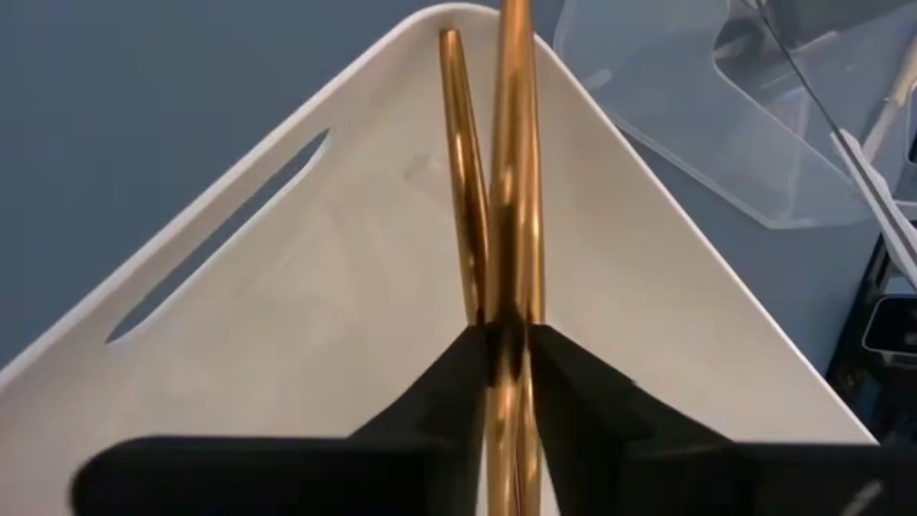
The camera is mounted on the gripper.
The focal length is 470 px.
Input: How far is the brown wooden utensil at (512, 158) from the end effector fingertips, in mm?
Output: 43
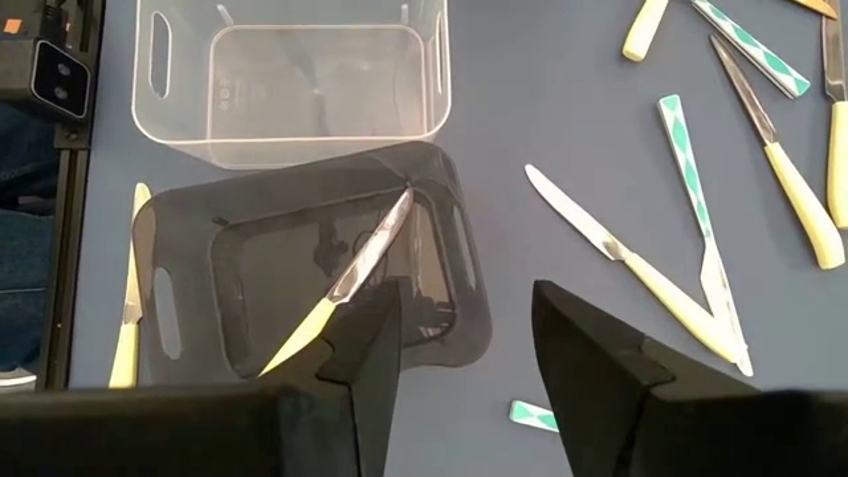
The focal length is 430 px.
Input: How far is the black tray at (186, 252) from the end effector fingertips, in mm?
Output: 288
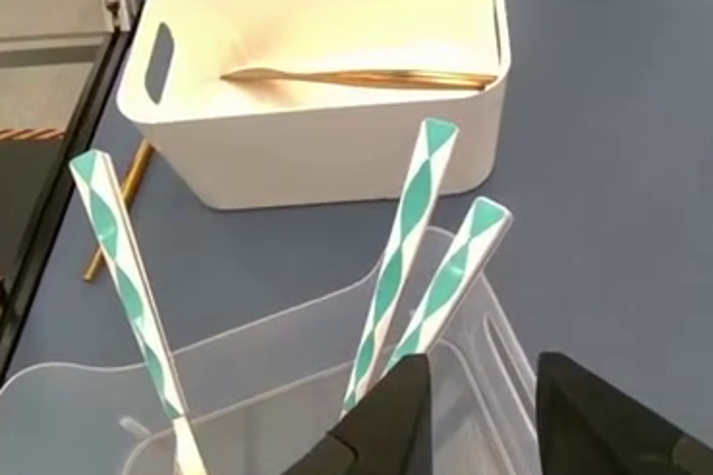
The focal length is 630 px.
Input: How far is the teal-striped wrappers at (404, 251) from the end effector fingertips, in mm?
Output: 136
